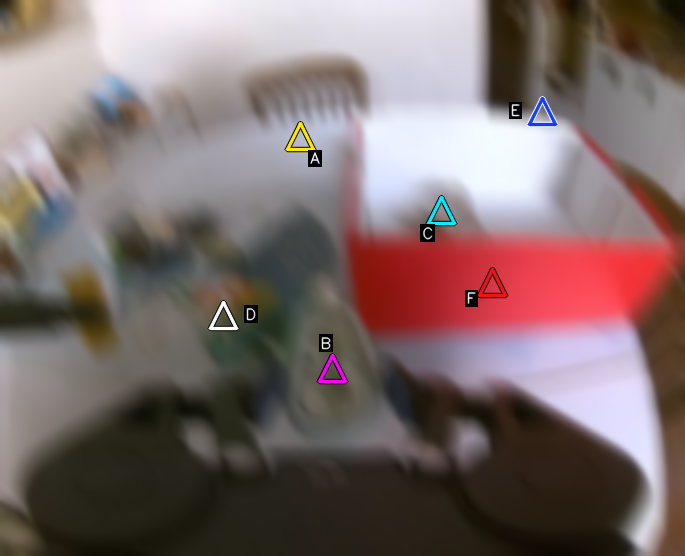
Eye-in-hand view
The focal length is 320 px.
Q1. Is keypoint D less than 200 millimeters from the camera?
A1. No

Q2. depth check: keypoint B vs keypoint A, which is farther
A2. keypoint A

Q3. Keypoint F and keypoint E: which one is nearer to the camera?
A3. keypoint F

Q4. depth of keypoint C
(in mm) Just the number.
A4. 276

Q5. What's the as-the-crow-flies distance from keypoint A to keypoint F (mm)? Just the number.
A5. 479

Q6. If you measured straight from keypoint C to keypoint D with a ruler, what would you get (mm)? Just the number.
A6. 211

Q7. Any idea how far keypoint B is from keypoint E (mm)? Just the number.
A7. 3204

